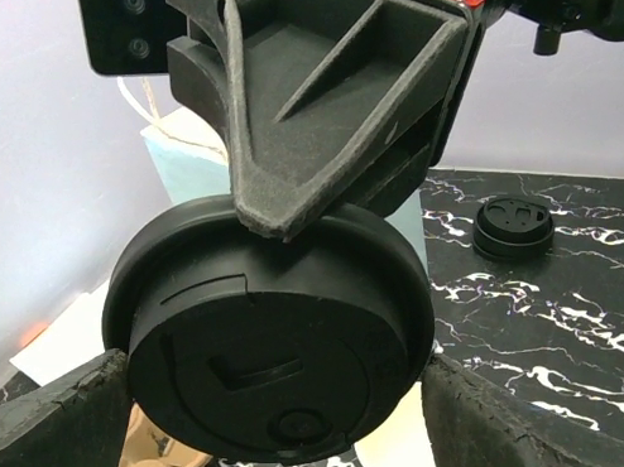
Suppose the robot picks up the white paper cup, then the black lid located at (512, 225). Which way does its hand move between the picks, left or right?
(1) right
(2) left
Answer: 1
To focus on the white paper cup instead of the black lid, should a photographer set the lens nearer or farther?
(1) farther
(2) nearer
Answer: 2
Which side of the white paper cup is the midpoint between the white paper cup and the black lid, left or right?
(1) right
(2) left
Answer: 1
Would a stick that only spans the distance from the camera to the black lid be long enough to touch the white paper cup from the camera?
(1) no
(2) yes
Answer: 2
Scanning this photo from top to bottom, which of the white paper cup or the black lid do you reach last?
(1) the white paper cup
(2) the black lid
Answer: 1
